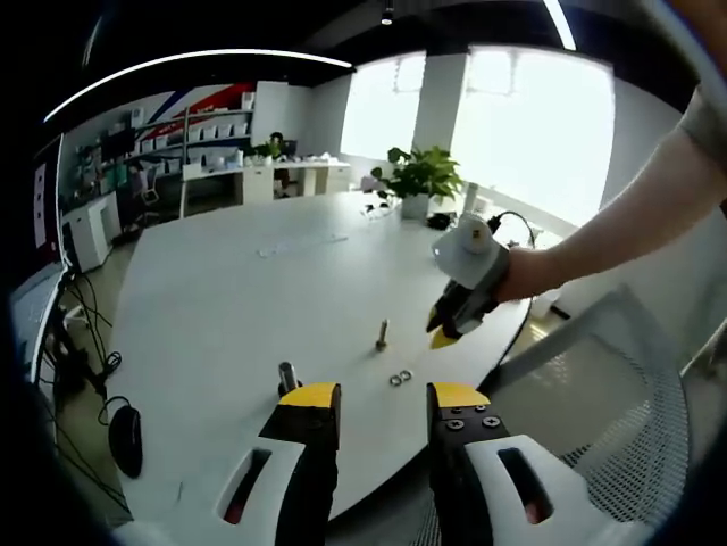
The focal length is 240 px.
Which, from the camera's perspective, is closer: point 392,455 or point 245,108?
point 392,455

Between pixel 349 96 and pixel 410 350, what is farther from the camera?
pixel 349 96

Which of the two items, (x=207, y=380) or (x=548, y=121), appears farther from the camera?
(x=548, y=121)

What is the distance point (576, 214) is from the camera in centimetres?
187.1

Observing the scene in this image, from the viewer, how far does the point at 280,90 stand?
413.6 centimetres

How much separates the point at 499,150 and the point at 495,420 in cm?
301.4

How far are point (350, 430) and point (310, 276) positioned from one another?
1.225 feet

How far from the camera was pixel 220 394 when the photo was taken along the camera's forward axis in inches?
10.17

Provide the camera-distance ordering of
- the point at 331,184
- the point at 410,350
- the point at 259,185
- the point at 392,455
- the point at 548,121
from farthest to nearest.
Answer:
the point at 331,184, the point at 259,185, the point at 548,121, the point at 410,350, the point at 392,455

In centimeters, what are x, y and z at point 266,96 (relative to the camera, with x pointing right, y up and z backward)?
(-269.5, 430.0, -402.1)

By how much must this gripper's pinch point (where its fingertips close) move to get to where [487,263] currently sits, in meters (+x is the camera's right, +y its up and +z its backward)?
(0.118, 0.066, -0.116)

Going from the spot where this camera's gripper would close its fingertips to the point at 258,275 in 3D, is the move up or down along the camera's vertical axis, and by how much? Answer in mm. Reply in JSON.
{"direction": "up", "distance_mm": 56}

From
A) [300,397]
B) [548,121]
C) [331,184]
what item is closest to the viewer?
[300,397]

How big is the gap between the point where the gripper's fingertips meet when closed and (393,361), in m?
0.265

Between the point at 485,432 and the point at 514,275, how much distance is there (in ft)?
0.740

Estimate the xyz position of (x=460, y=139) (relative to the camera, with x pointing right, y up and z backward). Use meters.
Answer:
(1.011, 1.738, -2.550)

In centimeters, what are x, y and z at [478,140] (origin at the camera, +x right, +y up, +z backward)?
(120.2, 167.2, -241.7)

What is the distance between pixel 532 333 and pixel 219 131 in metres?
6.380

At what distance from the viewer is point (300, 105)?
4649mm

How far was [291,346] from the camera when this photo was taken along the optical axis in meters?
0.367

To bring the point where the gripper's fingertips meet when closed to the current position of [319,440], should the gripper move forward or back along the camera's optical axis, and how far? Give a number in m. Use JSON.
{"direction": "back", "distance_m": 0.059}

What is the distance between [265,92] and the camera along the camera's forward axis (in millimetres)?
3960

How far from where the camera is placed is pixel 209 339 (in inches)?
13.17

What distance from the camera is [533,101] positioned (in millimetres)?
1743

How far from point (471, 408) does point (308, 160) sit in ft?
12.287

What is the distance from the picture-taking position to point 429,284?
60.2 cm

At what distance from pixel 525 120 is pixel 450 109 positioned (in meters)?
0.930
